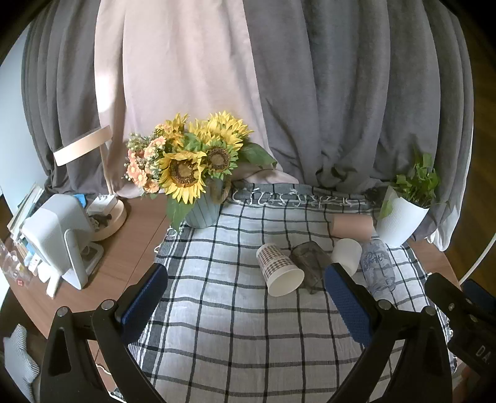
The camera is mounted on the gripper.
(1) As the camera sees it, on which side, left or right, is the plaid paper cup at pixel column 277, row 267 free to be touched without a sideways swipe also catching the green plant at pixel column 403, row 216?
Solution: left
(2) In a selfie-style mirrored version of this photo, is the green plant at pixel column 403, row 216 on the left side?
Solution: yes
